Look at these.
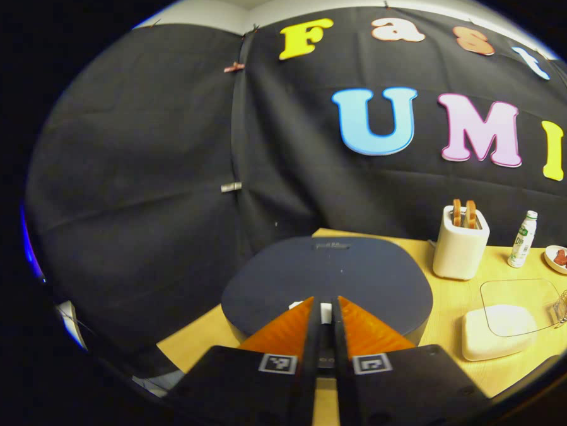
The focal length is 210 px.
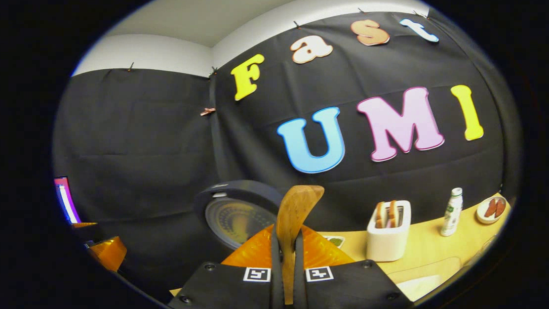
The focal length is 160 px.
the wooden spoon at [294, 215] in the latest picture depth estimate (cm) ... 10
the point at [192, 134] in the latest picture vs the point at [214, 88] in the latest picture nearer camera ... point at [192, 134] in the latest picture
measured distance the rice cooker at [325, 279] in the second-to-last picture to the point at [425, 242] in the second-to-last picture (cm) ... 63
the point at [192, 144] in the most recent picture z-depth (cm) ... 88
